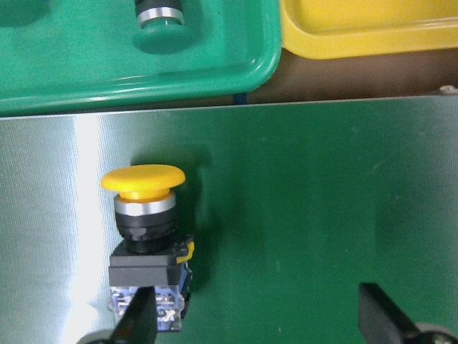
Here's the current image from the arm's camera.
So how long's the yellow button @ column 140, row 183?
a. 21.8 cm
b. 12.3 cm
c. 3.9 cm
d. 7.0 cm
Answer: c
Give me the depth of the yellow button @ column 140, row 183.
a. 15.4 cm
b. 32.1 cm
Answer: a
